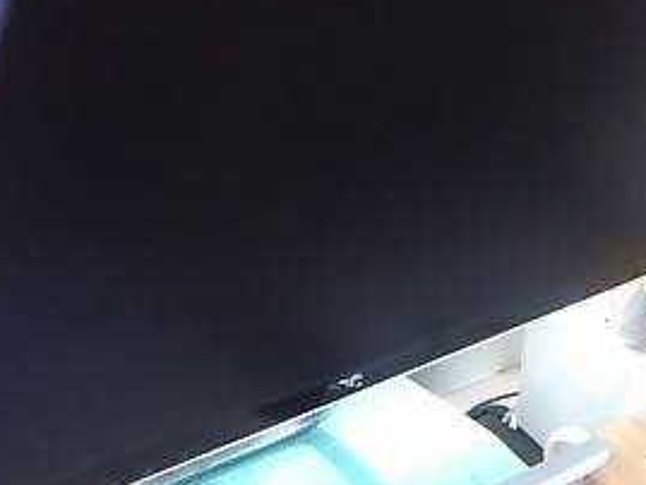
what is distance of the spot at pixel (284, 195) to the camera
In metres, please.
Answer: The depth is 0.477 m.
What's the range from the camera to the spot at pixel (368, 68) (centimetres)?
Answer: About 48.0 cm from the camera.
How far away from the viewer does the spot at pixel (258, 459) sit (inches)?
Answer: It's 24.5 in away.
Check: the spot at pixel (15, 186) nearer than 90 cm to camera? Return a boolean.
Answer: true
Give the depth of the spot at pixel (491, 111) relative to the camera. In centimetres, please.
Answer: The spot at pixel (491, 111) sits about 53.5 cm away.
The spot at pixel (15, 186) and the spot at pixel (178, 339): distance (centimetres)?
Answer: Around 10.2 cm, point to point.
